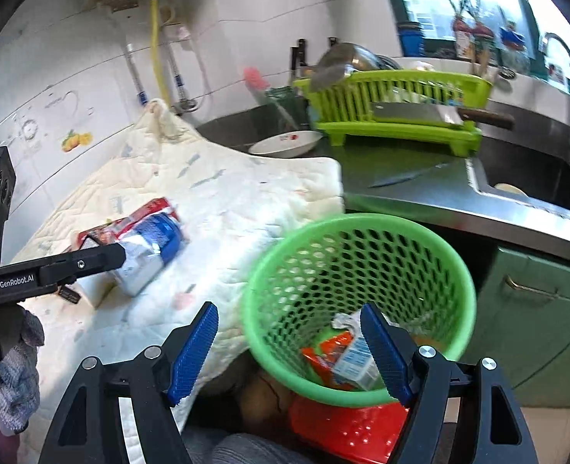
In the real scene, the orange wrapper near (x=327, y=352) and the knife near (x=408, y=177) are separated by 13.5 inches, point to point.
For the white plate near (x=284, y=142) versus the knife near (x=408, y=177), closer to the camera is the knife.
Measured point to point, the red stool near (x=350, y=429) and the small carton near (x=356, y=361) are 5.4 inches apart.
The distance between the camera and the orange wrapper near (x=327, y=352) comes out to 15.6 inches.
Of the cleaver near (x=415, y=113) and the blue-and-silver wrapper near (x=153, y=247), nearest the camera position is the blue-and-silver wrapper.
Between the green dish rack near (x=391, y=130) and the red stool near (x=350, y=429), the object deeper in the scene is the green dish rack.
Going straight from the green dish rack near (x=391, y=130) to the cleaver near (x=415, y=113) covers 2.7 inches.
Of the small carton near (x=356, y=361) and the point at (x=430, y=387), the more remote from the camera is the small carton near (x=356, y=361).
